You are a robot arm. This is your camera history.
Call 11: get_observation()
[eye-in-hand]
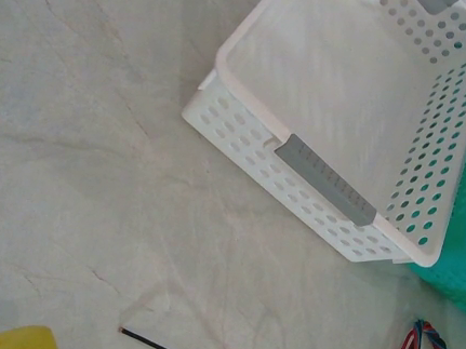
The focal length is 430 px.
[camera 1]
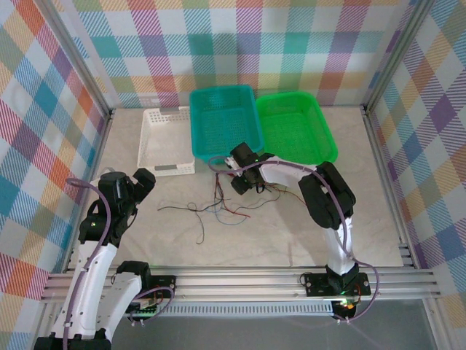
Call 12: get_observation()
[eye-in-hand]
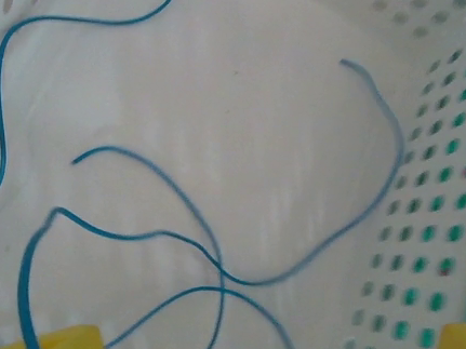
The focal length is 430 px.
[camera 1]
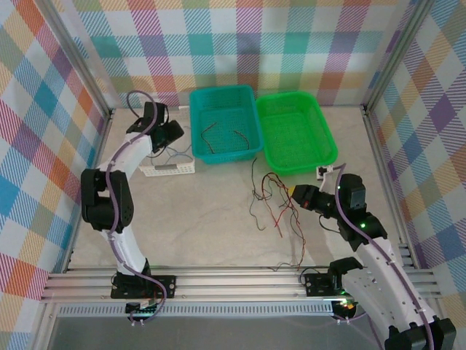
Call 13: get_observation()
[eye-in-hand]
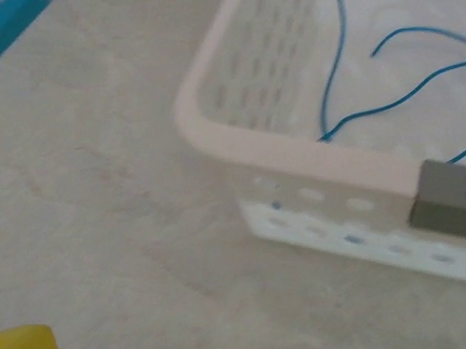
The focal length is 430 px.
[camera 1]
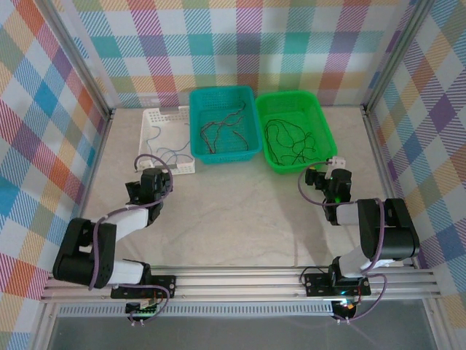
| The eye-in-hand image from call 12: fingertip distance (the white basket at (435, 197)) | 0.13 m |
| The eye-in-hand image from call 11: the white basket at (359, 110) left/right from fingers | right 0.09 m |
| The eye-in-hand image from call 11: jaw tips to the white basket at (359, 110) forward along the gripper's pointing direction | 0.34 m |
